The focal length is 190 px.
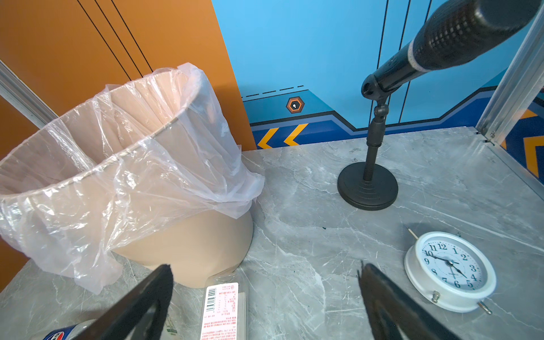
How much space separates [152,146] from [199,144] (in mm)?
45

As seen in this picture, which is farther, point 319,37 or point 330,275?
point 319,37

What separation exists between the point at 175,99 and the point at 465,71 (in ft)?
1.930

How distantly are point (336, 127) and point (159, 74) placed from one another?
1.413 ft

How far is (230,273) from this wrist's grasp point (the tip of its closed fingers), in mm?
298

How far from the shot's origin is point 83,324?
0.303m

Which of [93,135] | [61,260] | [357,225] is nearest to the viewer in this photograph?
[61,260]

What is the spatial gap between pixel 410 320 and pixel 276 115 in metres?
0.493

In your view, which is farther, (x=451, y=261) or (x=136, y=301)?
(x=451, y=261)

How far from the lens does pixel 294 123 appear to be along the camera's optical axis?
1.750 feet

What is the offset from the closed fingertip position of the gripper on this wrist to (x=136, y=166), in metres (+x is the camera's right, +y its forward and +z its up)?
(-0.104, 0.063, 0.049)

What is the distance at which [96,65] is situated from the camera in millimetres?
479

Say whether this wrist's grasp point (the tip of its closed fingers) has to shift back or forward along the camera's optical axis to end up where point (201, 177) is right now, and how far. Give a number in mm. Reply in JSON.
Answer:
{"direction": "forward", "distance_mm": 103}

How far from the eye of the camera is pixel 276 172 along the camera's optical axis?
50.1 centimetres

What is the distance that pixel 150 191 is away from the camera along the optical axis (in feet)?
0.552

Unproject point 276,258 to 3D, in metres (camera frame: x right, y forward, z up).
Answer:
(0.020, 0.354, -0.164)

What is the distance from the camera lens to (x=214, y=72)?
1.514 ft

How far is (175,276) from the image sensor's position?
30.0cm

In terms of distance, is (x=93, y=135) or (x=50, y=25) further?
(x=50, y=25)

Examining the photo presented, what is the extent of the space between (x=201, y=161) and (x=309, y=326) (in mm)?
271

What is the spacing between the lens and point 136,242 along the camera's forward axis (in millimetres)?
209

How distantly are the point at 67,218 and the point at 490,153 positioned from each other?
67.0 cm

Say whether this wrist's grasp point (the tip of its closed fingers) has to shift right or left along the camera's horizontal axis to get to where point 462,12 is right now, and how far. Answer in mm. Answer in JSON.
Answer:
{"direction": "right", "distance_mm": 128}

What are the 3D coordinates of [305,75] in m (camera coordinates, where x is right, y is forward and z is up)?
(0.094, 0.447, 0.196)

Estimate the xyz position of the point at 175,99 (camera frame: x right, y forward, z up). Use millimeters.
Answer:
(-147, 313, 99)

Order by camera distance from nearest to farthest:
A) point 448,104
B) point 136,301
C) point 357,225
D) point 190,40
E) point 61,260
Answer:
1. point 136,301
2. point 61,260
3. point 357,225
4. point 190,40
5. point 448,104

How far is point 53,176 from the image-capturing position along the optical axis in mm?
240
